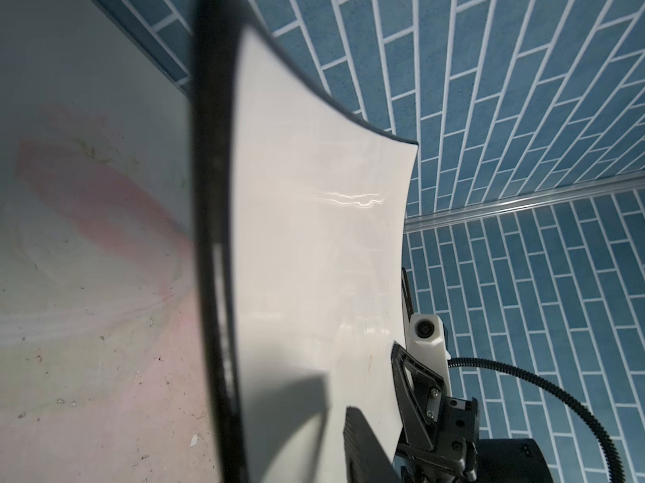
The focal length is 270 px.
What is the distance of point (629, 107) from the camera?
50.9cm

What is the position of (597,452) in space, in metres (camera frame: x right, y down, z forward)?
(0.610, 0.436, 0.604)

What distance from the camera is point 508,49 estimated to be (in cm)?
39.1

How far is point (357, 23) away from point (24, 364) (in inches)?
17.13

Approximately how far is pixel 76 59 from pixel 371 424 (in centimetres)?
36.7

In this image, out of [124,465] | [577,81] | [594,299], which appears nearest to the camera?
[124,465]

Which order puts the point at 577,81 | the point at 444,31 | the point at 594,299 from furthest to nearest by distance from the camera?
1. the point at 594,299
2. the point at 577,81
3. the point at 444,31

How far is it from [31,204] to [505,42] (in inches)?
20.80

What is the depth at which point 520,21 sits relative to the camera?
36.0 centimetres

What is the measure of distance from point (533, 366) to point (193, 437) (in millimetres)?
784

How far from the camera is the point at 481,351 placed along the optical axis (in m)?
0.731

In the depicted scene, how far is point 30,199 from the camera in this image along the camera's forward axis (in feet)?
0.625

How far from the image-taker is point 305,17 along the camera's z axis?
33.1cm

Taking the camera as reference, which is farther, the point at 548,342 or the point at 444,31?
the point at 548,342

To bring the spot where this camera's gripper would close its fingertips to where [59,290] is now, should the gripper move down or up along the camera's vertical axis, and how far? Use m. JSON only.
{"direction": "up", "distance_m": 0.023}

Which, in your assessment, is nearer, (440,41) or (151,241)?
(151,241)

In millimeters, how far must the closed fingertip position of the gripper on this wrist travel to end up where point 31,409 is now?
213

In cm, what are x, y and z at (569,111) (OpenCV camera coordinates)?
(41.5, -20.3, 50.5)

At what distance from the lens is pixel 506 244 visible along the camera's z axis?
0.784 metres

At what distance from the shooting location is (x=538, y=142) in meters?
0.577

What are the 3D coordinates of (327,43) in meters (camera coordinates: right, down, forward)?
(0.005, -0.230, 0.359)

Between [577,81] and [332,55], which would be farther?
[577,81]

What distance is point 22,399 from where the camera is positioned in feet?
0.533

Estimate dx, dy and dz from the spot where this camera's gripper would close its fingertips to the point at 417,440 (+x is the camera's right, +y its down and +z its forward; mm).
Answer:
(76, 79, 105)

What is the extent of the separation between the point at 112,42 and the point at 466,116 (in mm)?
505

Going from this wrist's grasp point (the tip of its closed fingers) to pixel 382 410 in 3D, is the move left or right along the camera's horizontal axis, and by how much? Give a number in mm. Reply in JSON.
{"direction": "right", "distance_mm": 46}

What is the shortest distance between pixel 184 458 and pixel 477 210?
0.861m
